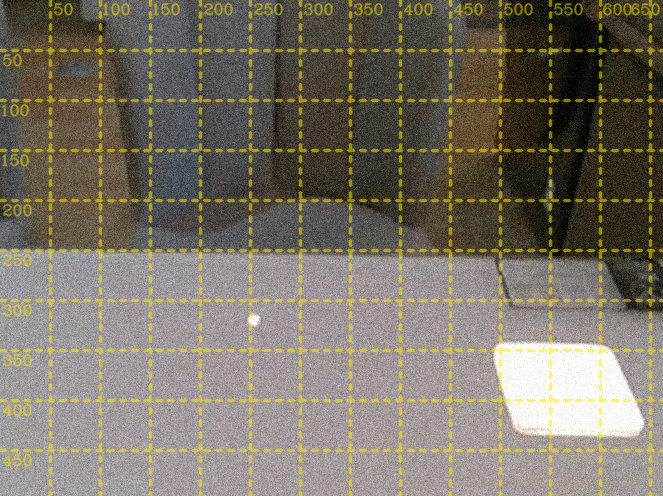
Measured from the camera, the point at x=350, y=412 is 65.9cm away.
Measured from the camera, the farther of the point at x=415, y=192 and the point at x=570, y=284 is the point at x=415, y=192.
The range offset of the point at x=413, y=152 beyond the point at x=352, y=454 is 58.6cm.
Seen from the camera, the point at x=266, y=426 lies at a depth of 63.8cm.
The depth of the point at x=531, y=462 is 62.8cm.
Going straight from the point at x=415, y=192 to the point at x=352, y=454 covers 65.4cm.
